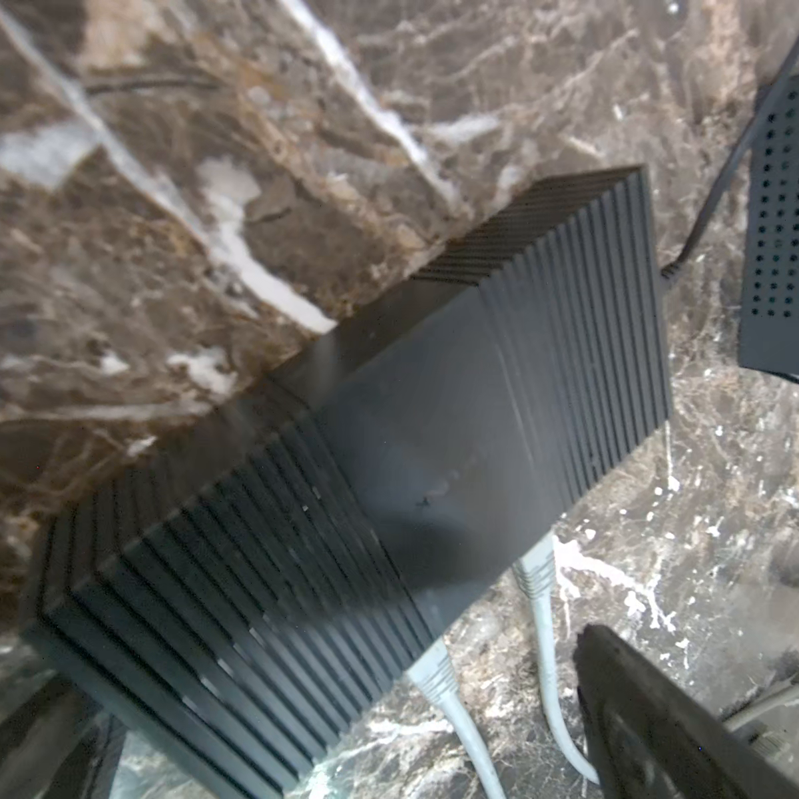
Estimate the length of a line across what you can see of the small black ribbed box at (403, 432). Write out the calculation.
Physical size ≈ 13.9 cm
Endpoints: (114, 712), (648, 196)
Size in pixels = √((648 - 114)² + (712 - 196)²) = 743 px
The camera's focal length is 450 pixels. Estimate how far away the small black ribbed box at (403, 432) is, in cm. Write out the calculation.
Distance = focal length · physical size / size in pixels = 450 · 13.9 / 743 = 8.4 cm
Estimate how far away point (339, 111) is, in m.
0.09
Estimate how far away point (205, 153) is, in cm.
8.2
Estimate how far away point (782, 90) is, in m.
0.15
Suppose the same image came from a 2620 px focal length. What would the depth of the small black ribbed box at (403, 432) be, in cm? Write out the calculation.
Distance = focal length · physical size / size in pixels = 2620 · 13.9 / 743 = 49.0 cm
